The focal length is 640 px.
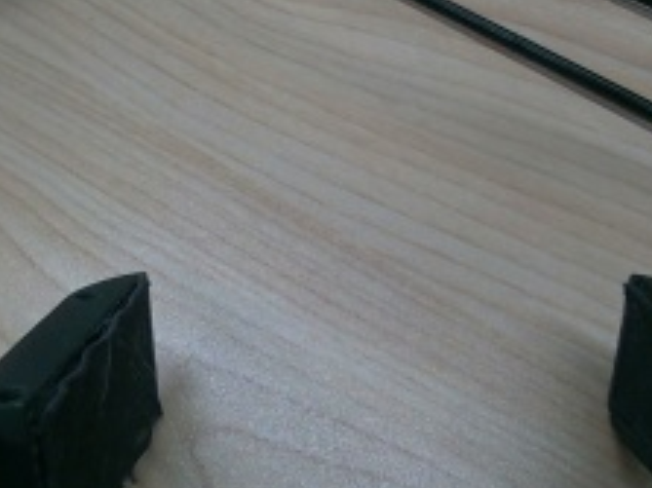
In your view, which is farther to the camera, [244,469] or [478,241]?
[478,241]

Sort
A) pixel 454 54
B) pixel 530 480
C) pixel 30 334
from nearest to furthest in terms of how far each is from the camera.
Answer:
pixel 30 334
pixel 530 480
pixel 454 54

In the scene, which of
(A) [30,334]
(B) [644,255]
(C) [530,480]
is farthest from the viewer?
(B) [644,255]

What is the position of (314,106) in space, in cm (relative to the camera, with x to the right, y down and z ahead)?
(-0.2, -2.9, 13.8)

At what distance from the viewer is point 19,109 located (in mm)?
139

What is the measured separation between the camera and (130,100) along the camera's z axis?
5.49 inches

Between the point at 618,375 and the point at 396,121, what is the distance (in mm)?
68

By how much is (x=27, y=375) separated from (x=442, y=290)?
0.074 meters

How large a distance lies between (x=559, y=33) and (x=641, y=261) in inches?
2.38

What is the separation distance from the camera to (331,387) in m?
0.106

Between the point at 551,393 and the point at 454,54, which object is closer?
the point at 551,393

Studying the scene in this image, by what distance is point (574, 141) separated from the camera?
0.132 metres

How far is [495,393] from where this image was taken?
0.105m

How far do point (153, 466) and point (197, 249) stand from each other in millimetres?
40

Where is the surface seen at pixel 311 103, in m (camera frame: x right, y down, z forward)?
(-0.003, -0.030, 0.139)

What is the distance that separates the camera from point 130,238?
0.122 meters

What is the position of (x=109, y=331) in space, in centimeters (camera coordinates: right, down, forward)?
(-2.5, 1.0, 7.4)

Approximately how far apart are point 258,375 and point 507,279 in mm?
48

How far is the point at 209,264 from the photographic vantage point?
0.119 meters

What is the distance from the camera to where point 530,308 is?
11.3cm

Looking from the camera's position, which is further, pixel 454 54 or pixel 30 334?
pixel 454 54

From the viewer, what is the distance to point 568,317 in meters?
0.112

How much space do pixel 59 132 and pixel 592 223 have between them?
11.0cm
